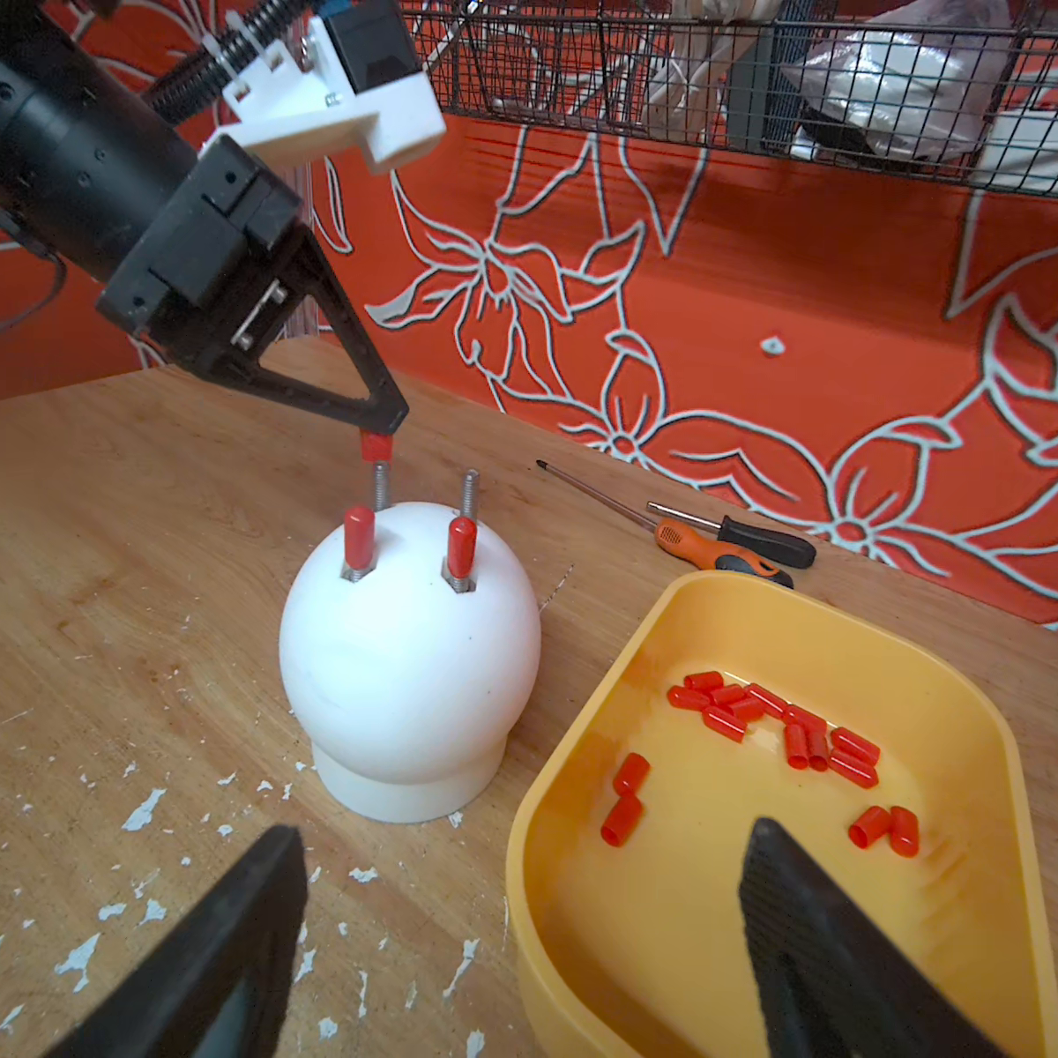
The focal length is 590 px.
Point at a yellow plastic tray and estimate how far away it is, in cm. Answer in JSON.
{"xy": [627, 920], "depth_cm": 24.8}
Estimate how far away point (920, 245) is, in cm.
45.1
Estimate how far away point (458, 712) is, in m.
0.240
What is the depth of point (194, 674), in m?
0.330
